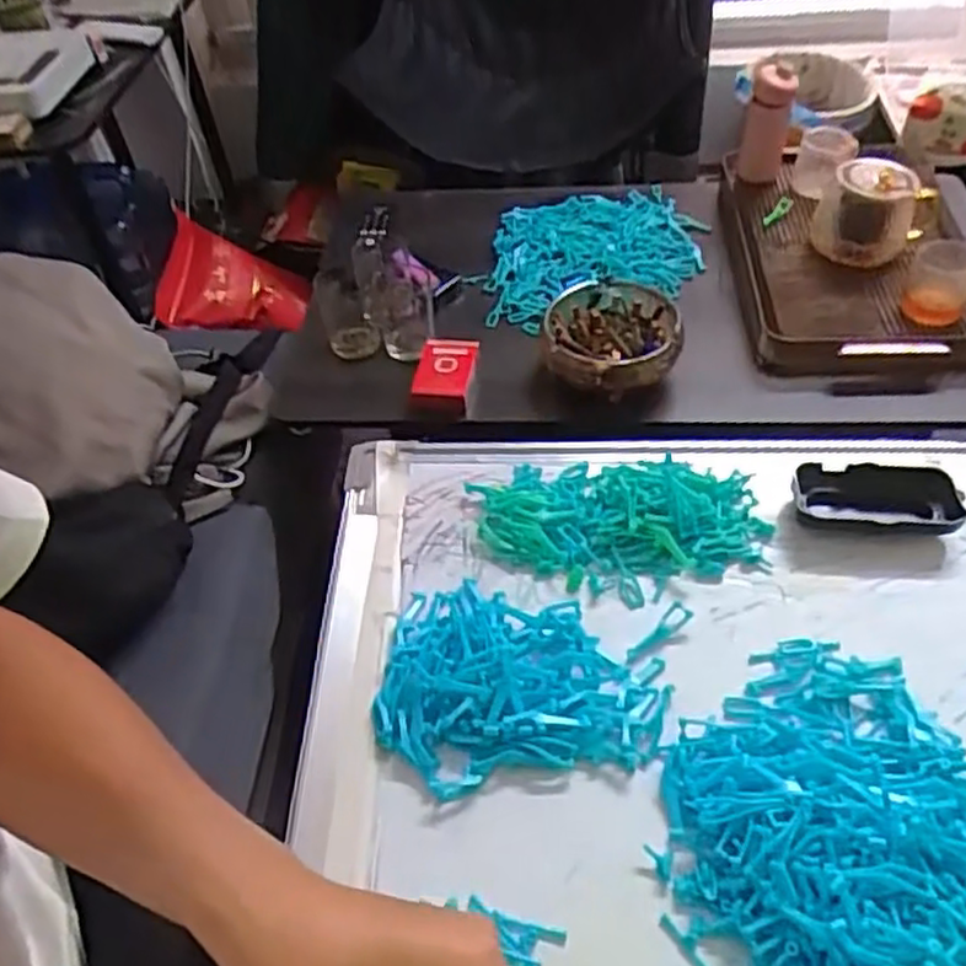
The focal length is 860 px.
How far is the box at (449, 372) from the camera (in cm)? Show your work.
Edge pixels: (446, 339), (447, 414)
True size ≈ 8.1 cm
Size in the image = √((447 - 446)² + (414 - 339)²) = 75 px
Distance from the camera = focal length × true size / size in the image = 860 × 8.1 / 75 = 92.9 cm
